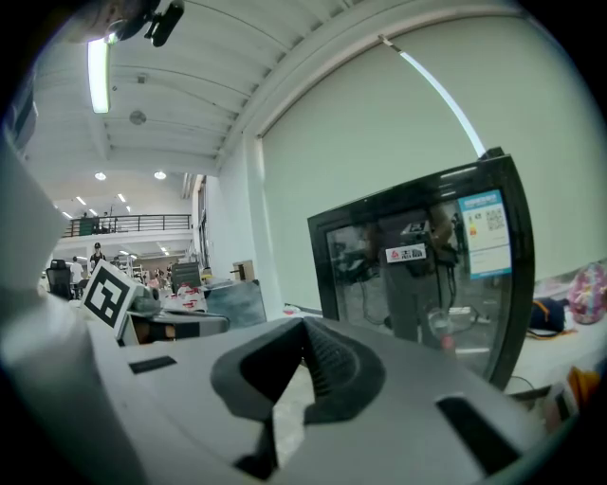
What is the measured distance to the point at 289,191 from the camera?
1.304 meters

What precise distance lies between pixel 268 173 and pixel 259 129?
2.280 ft

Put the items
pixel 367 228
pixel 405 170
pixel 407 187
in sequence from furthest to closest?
pixel 405 170 > pixel 367 228 > pixel 407 187

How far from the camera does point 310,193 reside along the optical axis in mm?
1141

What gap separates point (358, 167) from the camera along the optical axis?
856 mm

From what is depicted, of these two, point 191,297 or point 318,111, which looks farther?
point 191,297

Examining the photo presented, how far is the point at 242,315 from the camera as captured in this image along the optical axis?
115.0cm

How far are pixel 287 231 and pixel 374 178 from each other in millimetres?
866

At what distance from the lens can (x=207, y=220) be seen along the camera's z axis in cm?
296.0

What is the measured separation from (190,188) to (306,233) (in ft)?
22.202

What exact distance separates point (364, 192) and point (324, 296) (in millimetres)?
784

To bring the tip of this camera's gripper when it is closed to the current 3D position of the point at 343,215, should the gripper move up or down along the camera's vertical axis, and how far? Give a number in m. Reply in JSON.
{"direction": "up", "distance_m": 0.106}

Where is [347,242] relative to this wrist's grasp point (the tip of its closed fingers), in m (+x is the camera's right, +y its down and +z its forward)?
(0.086, -0.055, 0.153)

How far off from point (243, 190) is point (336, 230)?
1562 millimetres

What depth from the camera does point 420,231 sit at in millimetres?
175

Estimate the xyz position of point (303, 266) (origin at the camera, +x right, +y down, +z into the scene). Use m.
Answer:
(-0.015, 0.200, 1.263)

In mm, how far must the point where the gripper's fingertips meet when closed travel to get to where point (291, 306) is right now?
1465

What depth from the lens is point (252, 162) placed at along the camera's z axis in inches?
59.46

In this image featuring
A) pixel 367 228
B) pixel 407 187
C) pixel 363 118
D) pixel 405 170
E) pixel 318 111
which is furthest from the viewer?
pixel 318 111

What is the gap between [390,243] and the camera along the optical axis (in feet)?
0.681

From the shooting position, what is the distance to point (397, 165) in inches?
27.10

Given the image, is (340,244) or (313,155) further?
(313,155)

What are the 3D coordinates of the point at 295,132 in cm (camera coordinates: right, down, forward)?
(-9.1, -110.5, 119.8)

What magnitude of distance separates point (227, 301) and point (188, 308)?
0.740 m

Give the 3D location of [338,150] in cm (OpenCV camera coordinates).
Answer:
(24.7, -69.7, 93.4)

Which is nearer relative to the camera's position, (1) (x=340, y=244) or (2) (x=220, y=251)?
(1) (x=340, y=244)

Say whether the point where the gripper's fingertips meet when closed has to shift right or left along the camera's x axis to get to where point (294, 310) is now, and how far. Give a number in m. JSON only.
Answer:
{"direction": "left", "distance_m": 0.097}
